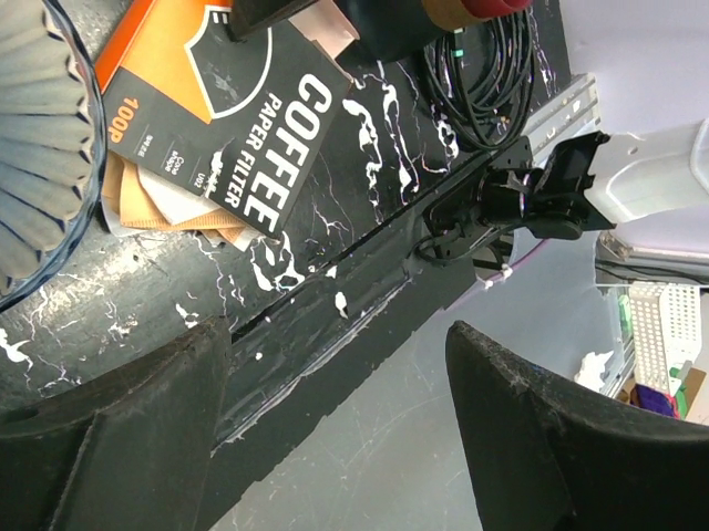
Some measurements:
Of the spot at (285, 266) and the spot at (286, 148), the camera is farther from the spot at (285, 266).
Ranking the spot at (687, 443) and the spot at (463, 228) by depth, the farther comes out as the spot at (463, 228).
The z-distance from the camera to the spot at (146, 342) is 32.3 cm.
